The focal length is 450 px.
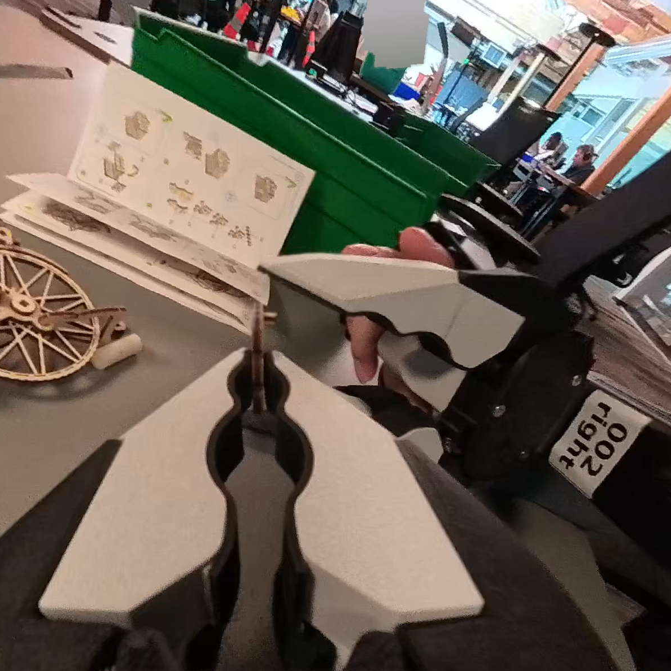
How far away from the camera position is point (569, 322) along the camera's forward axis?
196 mm

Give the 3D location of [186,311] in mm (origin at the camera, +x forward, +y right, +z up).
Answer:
(278, -96, 14)

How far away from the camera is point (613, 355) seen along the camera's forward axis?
4279mm

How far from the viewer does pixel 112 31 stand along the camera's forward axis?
2.429 ft

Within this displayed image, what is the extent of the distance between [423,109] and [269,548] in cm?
447.2

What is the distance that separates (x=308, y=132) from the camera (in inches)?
14.92

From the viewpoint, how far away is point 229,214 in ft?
1.170

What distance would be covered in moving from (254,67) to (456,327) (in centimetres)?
51.8

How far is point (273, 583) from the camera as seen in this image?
165 mm

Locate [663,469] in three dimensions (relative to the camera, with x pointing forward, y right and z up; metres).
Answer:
(0.176, 0.113, -0.049)

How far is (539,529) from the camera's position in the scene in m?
0.300

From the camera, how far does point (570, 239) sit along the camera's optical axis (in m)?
1.299

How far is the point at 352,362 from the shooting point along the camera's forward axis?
1.106 feet

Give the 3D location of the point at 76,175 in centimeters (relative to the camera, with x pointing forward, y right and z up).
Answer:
(32.6, -19.2, 11.5)
